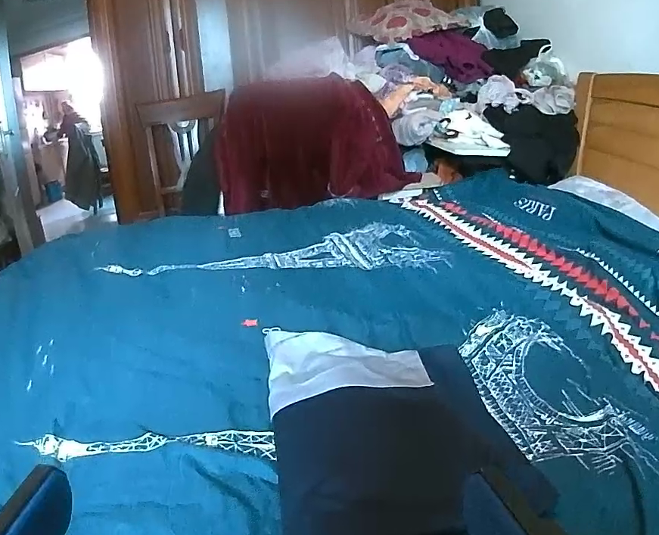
The distance from the camera to the spot at pixel x=602, y=490 comes out to 39.3 centimetres.
The distance from the camera to the spot at pixel x=120, y=471 comes out to 44.2 centimetres.
The distance from the camera to the spot at pixel x=607, y=55 comes out to 132.6 centimetres.
The distance from the camera to the spot at pixel x=60, y=460 comes out to 44.9 centimetres.
The distance from the camera to the spot at pixel x=514, y=150 comes out to 151.6 centimetres.
The distance from the camera to the spot at pixel x=570, y=20 comes out to 147.8 centimetres.
In camera coordinates, the spot at pixel x=582, y=476 has a depth of 41.6 centimetres.
